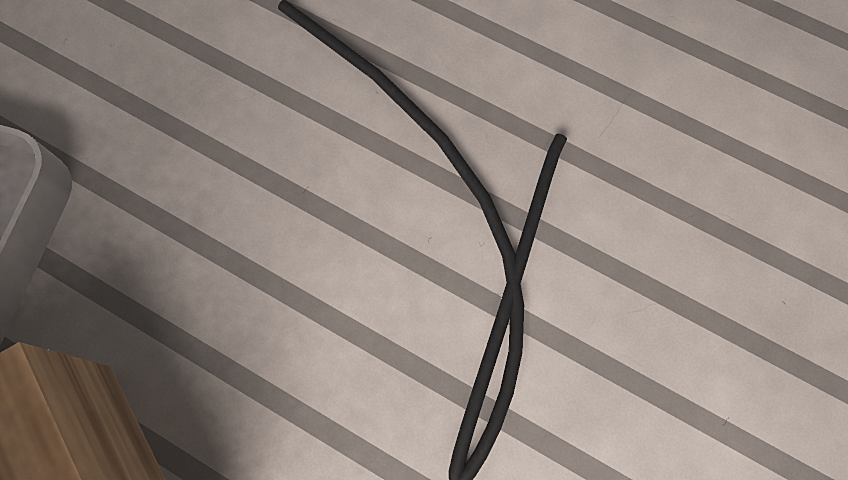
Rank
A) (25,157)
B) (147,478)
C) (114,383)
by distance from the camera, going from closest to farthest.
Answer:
1. (147,478)
2. (114,383)
3. (25,157)

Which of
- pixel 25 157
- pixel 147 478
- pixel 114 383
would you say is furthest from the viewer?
pixel 25 157

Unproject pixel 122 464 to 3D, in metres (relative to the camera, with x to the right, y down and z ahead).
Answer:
(-0.098, 0.073, 0.221)

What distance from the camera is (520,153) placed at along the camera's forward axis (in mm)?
286

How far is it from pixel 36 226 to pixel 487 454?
0.19m

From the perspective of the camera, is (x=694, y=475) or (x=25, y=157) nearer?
(x=694, y=475)

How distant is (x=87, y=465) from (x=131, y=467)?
3.0 centimetres

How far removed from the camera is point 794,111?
0.29 metres

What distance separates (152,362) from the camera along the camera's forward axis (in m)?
0.26

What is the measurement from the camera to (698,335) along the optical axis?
26.3 cm

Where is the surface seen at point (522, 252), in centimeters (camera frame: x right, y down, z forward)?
(3.9, 0.5, 26.8)

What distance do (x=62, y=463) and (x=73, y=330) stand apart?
0.09m

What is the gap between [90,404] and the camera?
0.733 ft

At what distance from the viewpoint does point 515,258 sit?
0.27 meters

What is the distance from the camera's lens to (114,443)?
224 millimetres

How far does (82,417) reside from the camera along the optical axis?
0.21 meters

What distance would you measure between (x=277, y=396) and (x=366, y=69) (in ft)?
0.46

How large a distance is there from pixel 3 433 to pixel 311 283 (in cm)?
11.3

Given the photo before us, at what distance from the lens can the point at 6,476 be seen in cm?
19.0

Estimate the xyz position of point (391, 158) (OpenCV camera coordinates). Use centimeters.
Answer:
(-1.4, -3.4, 28.5)

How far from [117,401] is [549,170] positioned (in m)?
0.19

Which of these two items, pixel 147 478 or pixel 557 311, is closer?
pixel 147 478

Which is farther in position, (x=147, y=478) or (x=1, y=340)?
(x=1, y=340)
